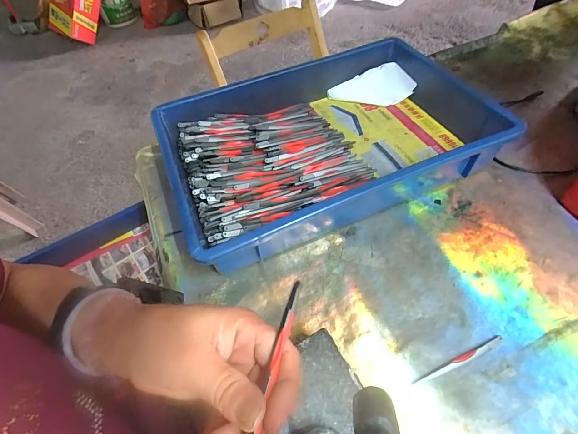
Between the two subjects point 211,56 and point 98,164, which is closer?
point 211,56

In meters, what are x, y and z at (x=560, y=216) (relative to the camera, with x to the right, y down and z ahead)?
(0.344, -0.001, 0.396)

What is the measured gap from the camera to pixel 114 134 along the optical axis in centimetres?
144.9

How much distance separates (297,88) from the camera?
1.738ft

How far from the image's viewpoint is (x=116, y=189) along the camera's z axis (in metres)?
1.25

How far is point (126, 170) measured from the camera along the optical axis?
1302 millimetres

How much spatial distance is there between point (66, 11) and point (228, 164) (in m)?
2.39

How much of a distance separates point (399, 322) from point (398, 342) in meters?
0.02

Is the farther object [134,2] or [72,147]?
[134,2]

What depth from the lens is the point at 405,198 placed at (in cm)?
41.9

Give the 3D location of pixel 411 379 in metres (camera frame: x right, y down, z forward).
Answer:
(0.115, 0.153, 0.296)

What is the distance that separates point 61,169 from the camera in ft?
4.41

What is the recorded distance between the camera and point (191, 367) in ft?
0.60

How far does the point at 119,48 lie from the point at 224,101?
1990mm

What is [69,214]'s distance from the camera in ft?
3.90

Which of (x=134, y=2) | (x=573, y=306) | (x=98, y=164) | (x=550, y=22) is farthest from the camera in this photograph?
(x=134, y=2)

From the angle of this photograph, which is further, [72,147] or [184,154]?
[72,147]

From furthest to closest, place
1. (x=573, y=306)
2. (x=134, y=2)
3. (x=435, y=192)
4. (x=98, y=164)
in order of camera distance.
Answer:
(x=134, y=2) > (x=98, y=164) > (x=435, y=192) > (x=573, y=306)

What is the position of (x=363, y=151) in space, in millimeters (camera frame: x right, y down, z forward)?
(114, -99, 477)

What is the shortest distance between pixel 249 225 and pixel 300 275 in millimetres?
86

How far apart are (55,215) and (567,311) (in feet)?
4.77

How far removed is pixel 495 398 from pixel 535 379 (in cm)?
4.4

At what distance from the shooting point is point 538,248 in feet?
1.22
